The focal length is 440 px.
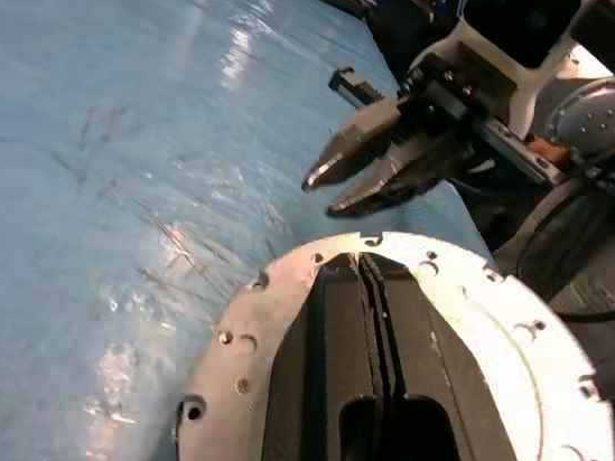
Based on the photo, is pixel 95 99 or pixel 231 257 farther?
pixel 95 99

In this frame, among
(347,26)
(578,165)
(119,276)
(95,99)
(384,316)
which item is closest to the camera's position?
(384,316)

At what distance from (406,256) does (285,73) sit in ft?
1.071

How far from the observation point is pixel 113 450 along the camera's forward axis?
0.115 meters

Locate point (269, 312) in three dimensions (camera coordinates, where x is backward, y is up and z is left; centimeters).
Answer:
(-10.6, -2.0, 0.9)

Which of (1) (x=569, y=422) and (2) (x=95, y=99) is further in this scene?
(2) (x=95, y=99)

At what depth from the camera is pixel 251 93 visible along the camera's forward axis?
34.1cm

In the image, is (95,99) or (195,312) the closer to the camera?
(195,312)

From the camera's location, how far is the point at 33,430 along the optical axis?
110 millimetres

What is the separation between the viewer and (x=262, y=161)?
268 mm

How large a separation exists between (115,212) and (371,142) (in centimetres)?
10.7

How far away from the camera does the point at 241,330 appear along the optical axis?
0.104 meters

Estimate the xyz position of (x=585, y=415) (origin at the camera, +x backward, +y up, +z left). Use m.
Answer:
(-0.097, -0.042, -0.063)

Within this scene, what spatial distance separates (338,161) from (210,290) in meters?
0.070

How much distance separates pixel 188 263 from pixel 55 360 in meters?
0.062

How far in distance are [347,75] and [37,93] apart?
15.2cm

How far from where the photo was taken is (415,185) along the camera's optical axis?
0.170 m

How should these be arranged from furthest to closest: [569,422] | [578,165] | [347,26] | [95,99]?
1. [347,26]
2. [578,165]
3. [95,99]
4. [569,422]

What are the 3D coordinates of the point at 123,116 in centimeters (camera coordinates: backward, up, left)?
(-23.6, 6.0, 9.7)

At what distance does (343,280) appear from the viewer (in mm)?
80

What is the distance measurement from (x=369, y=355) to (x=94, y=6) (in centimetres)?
36.1

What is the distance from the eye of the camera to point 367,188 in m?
0.166

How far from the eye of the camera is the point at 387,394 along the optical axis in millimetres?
62
